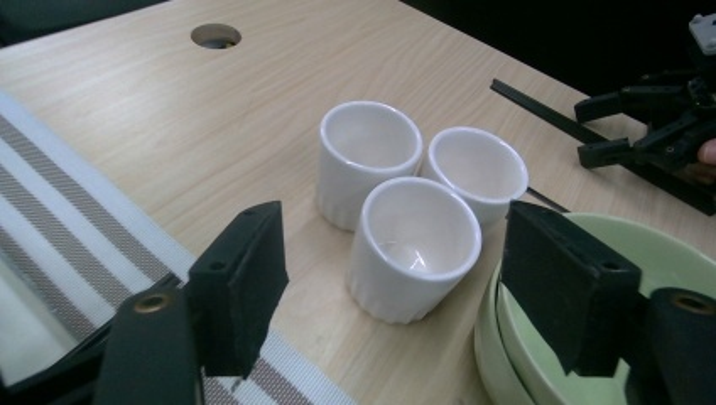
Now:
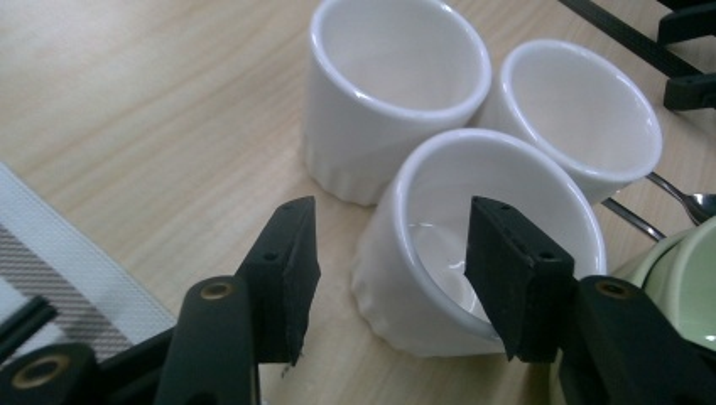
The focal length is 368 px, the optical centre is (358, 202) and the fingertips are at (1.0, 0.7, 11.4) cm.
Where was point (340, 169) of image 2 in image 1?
[338, 207]
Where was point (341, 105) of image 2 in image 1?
[335, 167]
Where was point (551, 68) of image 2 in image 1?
[464, 142]
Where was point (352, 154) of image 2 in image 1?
[343, 196]
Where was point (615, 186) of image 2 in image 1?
[497, 207]
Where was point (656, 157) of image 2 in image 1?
[523, 190]
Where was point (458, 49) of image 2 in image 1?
[403, 133]
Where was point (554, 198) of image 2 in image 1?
[455, 217]
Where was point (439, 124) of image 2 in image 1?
[388, 175]
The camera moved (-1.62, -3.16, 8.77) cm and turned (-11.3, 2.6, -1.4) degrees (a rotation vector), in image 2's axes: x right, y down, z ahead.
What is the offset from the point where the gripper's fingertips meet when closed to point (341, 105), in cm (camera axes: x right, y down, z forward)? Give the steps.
In image 1: (335, 167)
Lens distortion: small, but the shift is too small to rely on once the turn is undone
Depth by eye ≈ 11.4 cm
Right of the camera = (x - centre x) · depth / focal length = (341 - 358) · 11.4 / 368 = -0.5 cm
Down from the camera = (y - centre y) · depth / focal length = (105 - 202) · 11.4 / 368 = -3.0 cm
From the fingertips = (right, down, depth) - fingertips = (-0.5, -3.0, 11.4) - (1.0, 0.7, 11.4) = (-1.5, -3.7, 0.0) cm
Would closing now pinch that exact spot? no
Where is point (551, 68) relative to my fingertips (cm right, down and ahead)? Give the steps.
In image 1: (464, 142)
Lens distortion: small
With the camera's turn undone = (464, 142) rotated by (11.3, -2.6, 1.4) degrees = (454, 68)
Parallax in x = 454 - 551 = -97 px
Pixels from centre = 454 - 358 = 96 px
Depth = (focal length · move right - pixels from centre · move ahead) / parallax = (368 · (-1.62) - 96 · 8.77) / (-97) = (-596.16 - 841.92) / (-97) = -1438.08 / (-97) = 14.8 cm
Right of the camera = (x - centre x) · depth / focal length = (551 - 358) · 14.8 / 368 = 7.8 cm
Down from the camera = (y - centre y) · depth / focal length = (68 - 202) · 14.8 / 368 = -5.4 cm
From the fingertips = (right, down, depth) - fingertips = (7.8, -5.4, 14.8) - (1.0, 0.7, 11.4) = (6.8, -6.1, 3.4) cm
Would closing now pinch that exact spot? no
